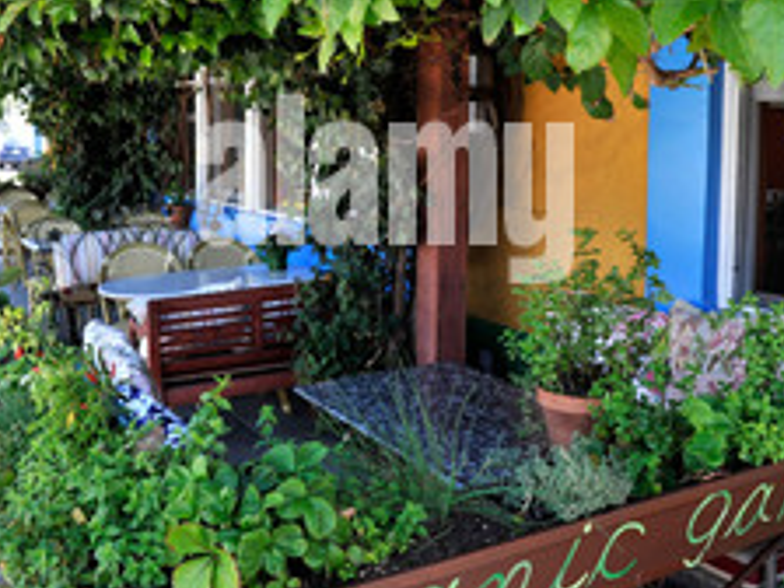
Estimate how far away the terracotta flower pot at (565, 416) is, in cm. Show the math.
Edge pixels: (535, 401), (596, 401)
Physical size ≈ 15.6 cm
Size in pixels = 596 - 535 = 61 px
Focal length ≈ 910 px
Depth = focal length * physical size / size in pixels = 910 * 15.6 / 61 = 232.7 cm
